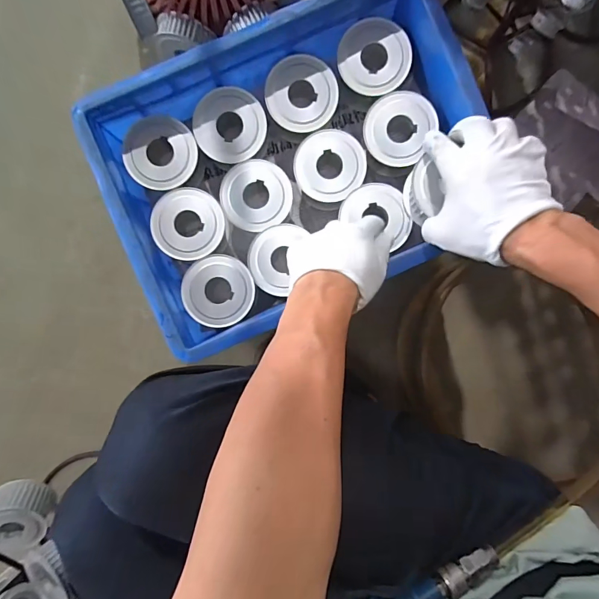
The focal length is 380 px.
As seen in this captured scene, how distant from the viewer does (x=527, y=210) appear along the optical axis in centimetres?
31.3

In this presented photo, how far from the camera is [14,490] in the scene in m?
0.546

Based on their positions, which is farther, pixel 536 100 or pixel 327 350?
pixel 536 100

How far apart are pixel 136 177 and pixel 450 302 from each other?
549 mm

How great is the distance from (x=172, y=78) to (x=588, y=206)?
0.711m

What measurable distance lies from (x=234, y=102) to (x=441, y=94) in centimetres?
23.9

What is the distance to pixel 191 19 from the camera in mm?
535

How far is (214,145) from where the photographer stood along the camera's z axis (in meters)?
0.444

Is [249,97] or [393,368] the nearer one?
[249,97]

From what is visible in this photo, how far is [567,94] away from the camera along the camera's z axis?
0.618 metres

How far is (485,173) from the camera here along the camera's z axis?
32.4 cm

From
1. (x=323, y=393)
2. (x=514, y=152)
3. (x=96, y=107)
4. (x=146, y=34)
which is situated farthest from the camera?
(x=146, y=34)

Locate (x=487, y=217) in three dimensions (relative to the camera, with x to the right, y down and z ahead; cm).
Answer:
(16.1, -7.1, 32.4)

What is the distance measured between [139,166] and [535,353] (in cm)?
71.3

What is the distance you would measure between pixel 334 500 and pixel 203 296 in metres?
0.284

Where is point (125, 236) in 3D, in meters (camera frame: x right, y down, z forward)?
(-0.184, -0.066, 0.397)

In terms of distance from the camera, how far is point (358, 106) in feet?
1.606

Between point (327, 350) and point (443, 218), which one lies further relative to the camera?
point (443, 218)

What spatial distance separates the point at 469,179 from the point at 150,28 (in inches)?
20.82

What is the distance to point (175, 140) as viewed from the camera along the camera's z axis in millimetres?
440

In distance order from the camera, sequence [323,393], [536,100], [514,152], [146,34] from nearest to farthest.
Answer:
[323,393]
[514,152]
[146,34]
[536,100]

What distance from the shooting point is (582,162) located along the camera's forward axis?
683mm

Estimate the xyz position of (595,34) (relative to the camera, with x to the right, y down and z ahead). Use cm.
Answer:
(53.3, -47.7, 67.8)
